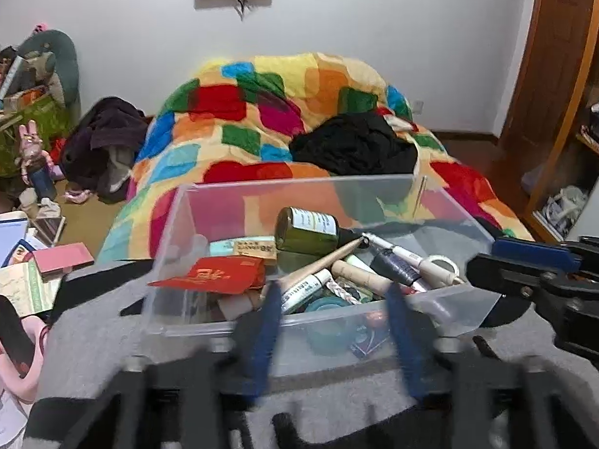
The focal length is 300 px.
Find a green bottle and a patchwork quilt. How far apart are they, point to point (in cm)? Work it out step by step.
Green bottle: pixel (304, 231), depth: about 26.1 cm
Patchwork quilt: pixel (228, 126), depth: about 67.7 cm
Offset in the image plane: about 32.6 cm
Depth offset = 67.7 - 26.1 = 41.6 cm
Total distance = sqrt(offset in the image plane^2 + depth offset^2) = sqrt(32.6^2 + 41.6^2) = 52.9 cm
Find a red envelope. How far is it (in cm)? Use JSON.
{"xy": [226, 275], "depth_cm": 19.7}
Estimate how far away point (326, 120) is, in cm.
79.7
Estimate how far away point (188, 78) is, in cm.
140.5
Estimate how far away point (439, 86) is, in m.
1.92
